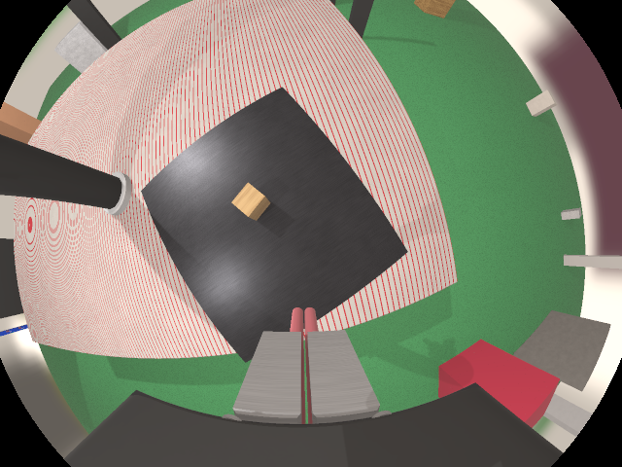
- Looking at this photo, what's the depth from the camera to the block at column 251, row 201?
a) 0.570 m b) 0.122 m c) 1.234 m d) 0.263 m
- d) 0.263 m
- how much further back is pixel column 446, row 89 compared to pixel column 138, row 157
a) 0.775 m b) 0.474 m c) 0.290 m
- a) 0.775 m
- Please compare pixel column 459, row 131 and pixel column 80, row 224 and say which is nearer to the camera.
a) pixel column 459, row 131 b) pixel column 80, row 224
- b) pixel column 80, row 224
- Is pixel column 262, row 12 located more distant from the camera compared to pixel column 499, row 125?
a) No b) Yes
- a) No
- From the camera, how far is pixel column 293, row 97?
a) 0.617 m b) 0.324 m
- b) 0.324 m
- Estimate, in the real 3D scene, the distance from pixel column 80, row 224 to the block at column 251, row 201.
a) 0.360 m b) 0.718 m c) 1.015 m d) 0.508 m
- d) 0.508 m
